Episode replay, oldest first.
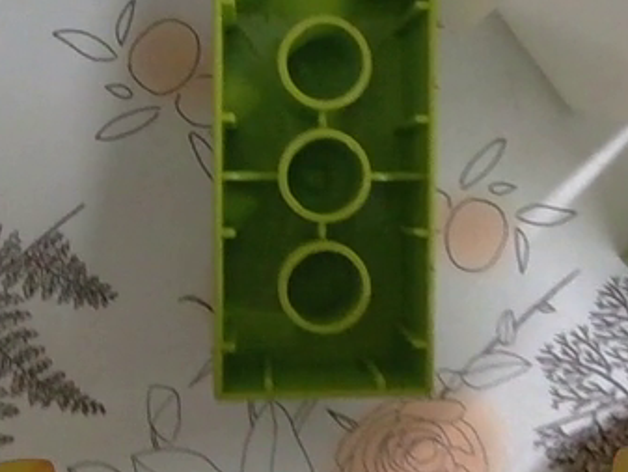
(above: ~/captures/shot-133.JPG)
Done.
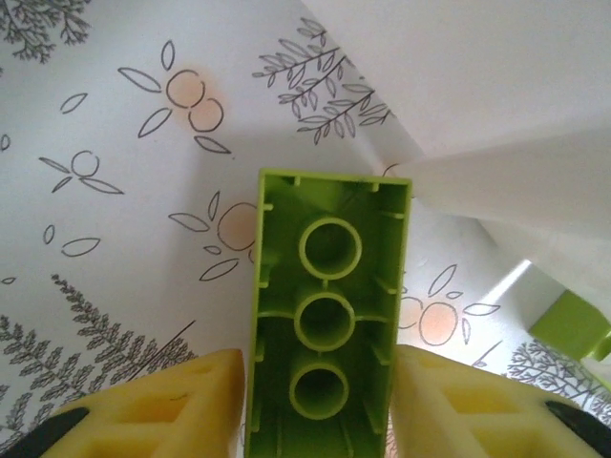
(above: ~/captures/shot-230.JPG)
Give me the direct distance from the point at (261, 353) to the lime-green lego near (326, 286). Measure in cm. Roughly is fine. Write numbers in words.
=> Two centimetres.
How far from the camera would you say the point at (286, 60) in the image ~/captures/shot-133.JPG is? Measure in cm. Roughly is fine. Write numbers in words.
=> Ten centimetres.
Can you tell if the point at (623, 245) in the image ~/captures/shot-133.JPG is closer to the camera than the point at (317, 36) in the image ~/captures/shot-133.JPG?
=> Nope.
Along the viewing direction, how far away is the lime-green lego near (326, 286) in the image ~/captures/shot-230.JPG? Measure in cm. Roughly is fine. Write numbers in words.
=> Eight centimetres.
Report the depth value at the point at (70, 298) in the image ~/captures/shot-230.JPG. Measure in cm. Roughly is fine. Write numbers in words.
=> Ten centimetres.
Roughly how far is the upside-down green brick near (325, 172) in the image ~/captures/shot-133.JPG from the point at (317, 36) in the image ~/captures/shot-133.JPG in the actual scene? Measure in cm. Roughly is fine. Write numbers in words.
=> Two centimetres.
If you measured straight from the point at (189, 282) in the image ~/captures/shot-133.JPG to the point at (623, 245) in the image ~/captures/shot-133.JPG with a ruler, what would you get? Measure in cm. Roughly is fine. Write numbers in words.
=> Eight centimetres.
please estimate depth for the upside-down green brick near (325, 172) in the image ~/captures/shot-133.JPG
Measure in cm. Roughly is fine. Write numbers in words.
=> Eleven centimetres.
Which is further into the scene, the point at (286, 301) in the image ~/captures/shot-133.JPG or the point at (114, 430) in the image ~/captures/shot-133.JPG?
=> The point at (114, 430) in the image ~/captures/shot-133.JPG.
